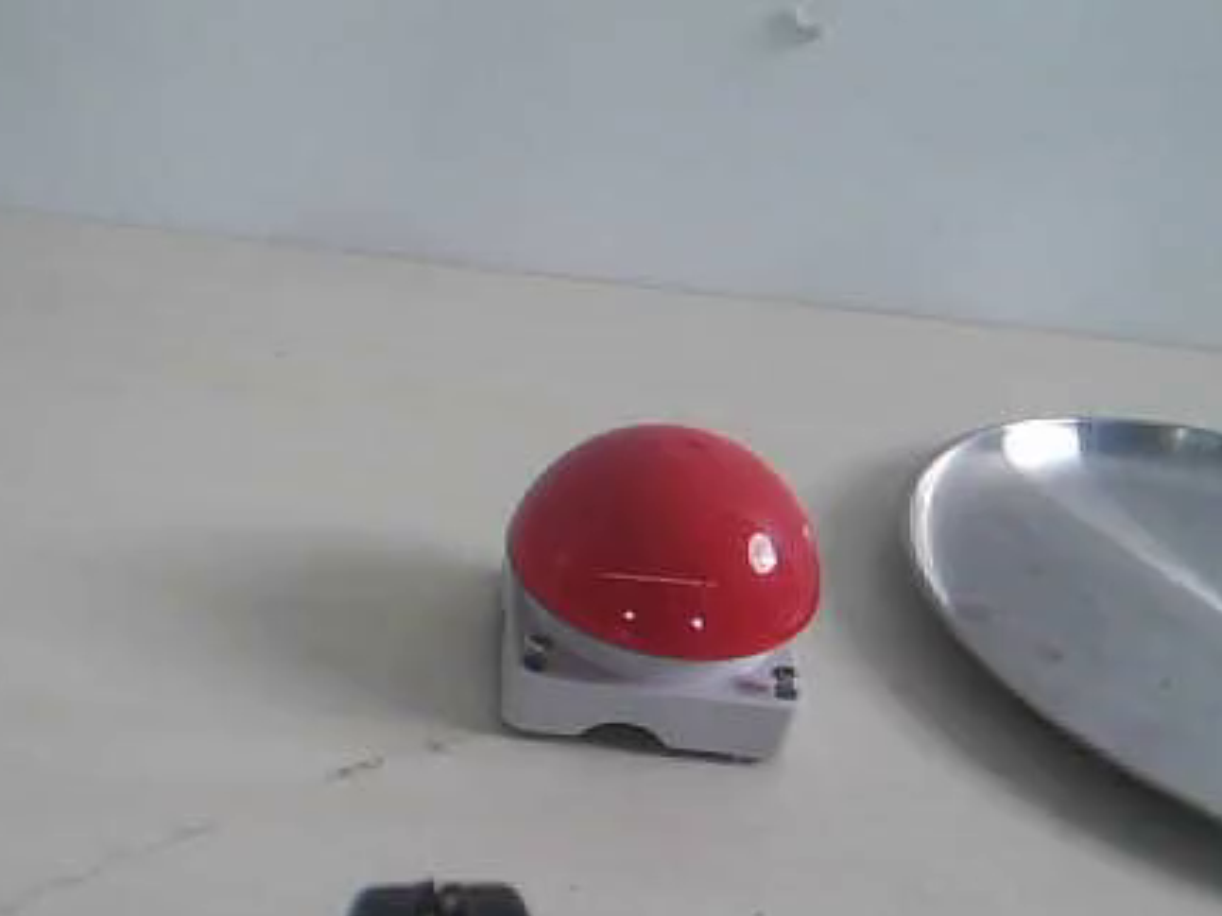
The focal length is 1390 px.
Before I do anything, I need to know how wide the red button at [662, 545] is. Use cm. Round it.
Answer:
~9 centimeters
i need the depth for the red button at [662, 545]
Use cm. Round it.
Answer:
~38 centimeters
